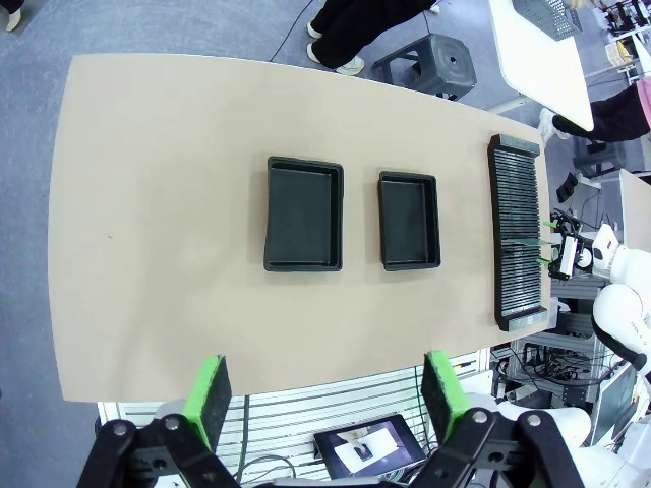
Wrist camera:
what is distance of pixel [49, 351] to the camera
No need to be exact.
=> Relative to the camera, pixel [49, 351] sits at a depth of 1.13 m.
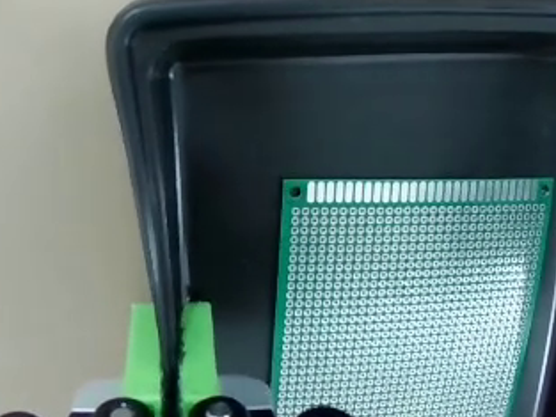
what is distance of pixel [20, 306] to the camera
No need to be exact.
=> Relative to the camera, pixel [20, 306] sits at a depth of 0.16 m.
